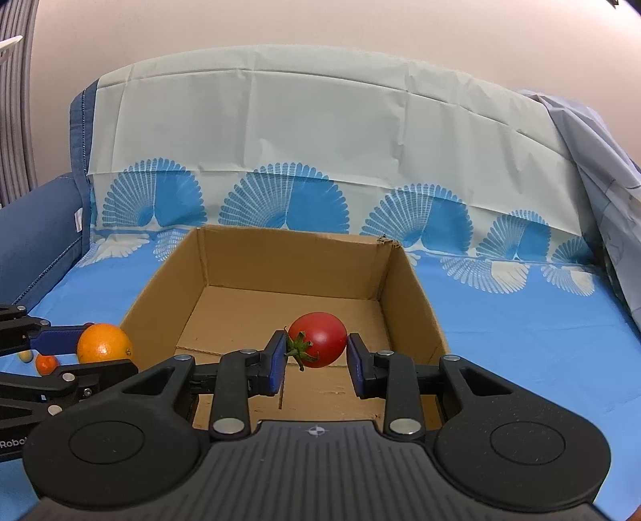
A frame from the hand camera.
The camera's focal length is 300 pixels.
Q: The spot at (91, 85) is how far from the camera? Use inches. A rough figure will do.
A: roughly 19 in
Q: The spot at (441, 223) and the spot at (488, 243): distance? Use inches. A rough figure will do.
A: roughly 6 in
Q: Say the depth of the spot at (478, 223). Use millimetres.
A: roughly 632 mm
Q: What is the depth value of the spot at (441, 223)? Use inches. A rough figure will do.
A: roughly 25 in
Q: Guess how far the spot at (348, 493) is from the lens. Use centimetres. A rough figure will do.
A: roughly 4 cm
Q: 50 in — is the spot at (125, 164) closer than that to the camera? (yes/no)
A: yes
